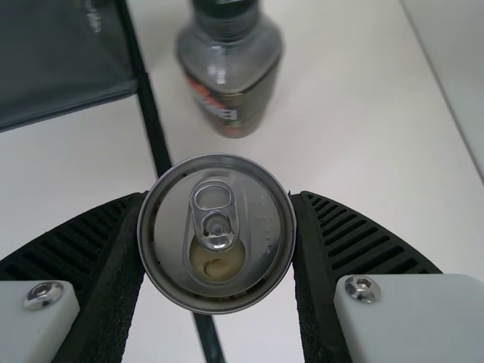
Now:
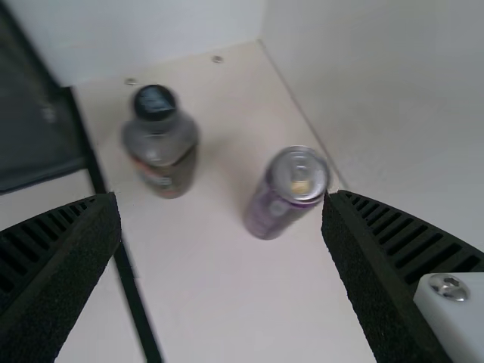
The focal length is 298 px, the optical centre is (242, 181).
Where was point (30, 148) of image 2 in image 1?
[73, 62]
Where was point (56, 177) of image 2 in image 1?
[105, 101]
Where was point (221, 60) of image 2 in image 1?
out of view
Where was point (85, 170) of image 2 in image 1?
[136, 97]
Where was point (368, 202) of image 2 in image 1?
on the gripper
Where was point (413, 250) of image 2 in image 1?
on the gripper
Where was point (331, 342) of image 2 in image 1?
hidden
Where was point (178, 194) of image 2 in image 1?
[243, 133]
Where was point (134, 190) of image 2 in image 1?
[191, 123]
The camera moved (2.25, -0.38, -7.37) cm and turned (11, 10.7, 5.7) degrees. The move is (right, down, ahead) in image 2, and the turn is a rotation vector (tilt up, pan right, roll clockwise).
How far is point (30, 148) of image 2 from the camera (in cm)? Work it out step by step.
In image 1: (73, 62)
Lens distortion: small
Without the rotation = (73, 62) rotated by (-11, -10.7, -5.7) degrees = (-7, 134)
Disparity in x = -7 - 30 = -37 px
Pixels from centre = -7 - 242 = -249 px
Depth = (focal length * move right - pixels from centre * move ahead) / disparity = (298 * 2.25 - (-249) * (-7.37)) / (-37) = (670.5 - 1835.13) / (-37) = -1164.63 / (-37) = 31.5 cm
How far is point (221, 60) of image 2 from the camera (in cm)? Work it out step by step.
In image 1: out of view, so can't triangulate
Estimated depth ≈ 47.4 cm
